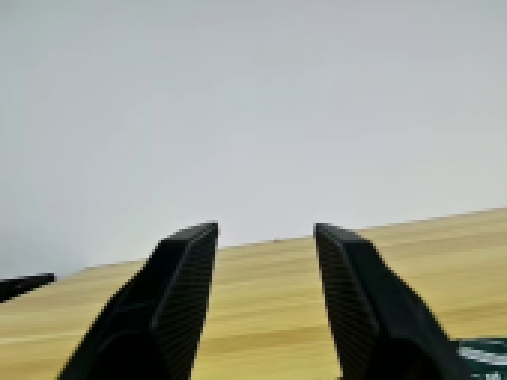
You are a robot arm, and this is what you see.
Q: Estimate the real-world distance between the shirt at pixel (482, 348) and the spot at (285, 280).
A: 32.1 cm
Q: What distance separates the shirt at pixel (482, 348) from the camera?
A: 23.6 cm
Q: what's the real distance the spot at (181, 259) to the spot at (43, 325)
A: 57.6 cm
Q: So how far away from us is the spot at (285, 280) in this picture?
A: 50.8 cm
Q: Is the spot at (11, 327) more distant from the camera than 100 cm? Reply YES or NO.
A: NO
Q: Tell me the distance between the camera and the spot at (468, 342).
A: 24.9 cm
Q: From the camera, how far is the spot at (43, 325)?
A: 44.4 cm
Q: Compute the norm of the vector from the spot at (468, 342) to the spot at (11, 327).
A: 73.3 cm
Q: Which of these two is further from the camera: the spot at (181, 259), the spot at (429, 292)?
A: The spot at (429, 292)
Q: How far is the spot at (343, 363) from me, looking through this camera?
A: 7.5 cm
